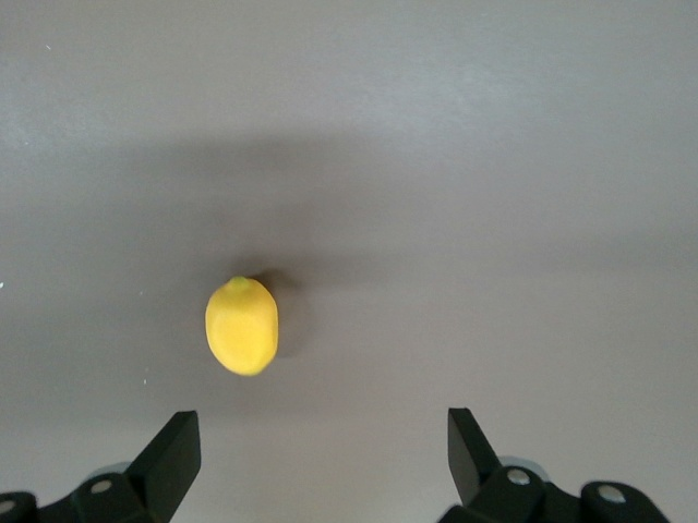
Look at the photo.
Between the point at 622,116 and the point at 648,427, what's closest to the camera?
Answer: the point at 622,116
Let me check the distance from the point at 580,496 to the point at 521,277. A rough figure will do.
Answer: 31 cm
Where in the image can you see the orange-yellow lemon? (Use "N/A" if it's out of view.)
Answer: 242,325
